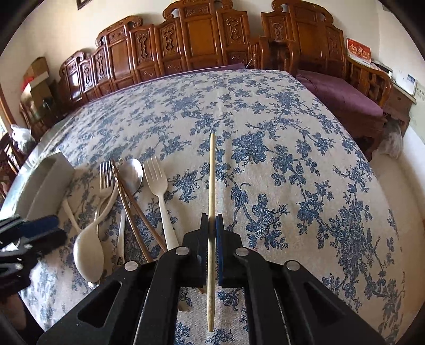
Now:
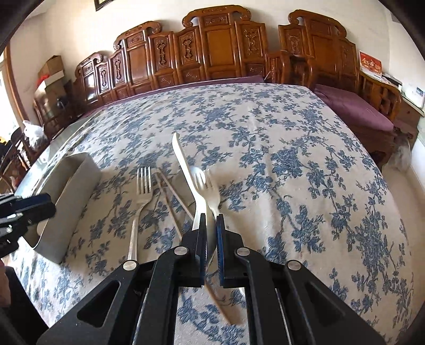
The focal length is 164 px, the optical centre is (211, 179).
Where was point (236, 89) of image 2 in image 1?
[210, 77]
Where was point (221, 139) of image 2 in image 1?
[184, 128]
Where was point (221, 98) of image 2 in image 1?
[193, 86]
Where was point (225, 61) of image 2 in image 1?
[206, 51]
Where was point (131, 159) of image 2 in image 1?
[100, 154]
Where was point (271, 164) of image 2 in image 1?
[231, 150]
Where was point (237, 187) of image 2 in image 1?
[191, 176]
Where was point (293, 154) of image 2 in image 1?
[258, 138]
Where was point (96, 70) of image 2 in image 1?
[79, 68]
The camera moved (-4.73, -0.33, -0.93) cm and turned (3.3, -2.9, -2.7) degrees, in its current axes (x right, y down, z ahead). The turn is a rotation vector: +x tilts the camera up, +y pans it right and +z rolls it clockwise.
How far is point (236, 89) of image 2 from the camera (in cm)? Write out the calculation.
Match in image 1: (210, 77)
Lens distortion: too large to triangulate
Depth ≈ 48.3 cm
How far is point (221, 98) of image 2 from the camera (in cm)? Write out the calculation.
Match in image 1: (193, 86)
Lens distortion: too large to triangulate
Depth ≈ 43.5 cm
